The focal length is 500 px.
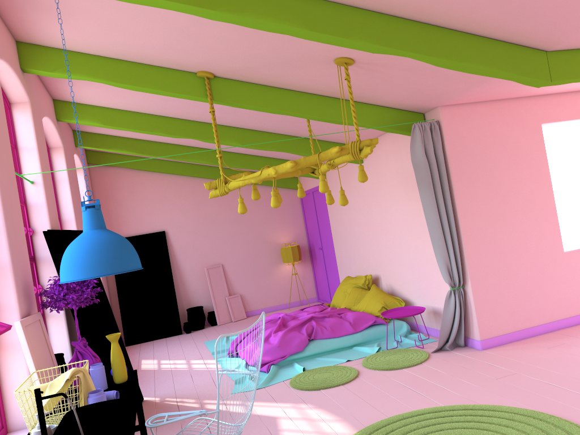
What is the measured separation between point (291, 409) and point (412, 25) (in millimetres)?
3729

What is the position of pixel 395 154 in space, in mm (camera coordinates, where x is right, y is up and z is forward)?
(1499, 984, 7166)

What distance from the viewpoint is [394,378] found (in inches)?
216

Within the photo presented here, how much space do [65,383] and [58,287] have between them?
0.88 meters

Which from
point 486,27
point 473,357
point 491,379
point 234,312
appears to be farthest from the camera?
point 234,312

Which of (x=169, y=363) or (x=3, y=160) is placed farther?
(x=169, y=363)

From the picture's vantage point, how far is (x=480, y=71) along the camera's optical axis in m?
4.22

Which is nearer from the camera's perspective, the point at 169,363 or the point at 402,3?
the point at 402,3

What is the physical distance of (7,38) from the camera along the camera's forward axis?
4683mm

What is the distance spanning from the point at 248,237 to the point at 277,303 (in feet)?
5.40

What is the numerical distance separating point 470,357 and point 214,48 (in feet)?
14.3

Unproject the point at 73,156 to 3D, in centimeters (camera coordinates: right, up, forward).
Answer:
(-357, 111, 827)

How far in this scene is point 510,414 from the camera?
3.97 metres

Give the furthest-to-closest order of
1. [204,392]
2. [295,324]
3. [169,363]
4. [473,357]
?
[169,363] > [295,324] > [204,392] > [473,357]

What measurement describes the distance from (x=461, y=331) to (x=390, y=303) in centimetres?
145

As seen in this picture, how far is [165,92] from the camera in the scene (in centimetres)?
544

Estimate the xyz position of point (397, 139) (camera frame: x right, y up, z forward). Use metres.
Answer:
(1.51, 1.17, 7.03)

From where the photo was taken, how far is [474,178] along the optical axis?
19.8ft

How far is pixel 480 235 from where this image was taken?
601 centimetres

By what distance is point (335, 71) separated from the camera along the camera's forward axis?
5.18 metres

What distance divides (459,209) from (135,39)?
400cm

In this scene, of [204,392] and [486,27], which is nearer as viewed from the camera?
[486,27]

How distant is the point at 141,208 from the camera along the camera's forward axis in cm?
1079
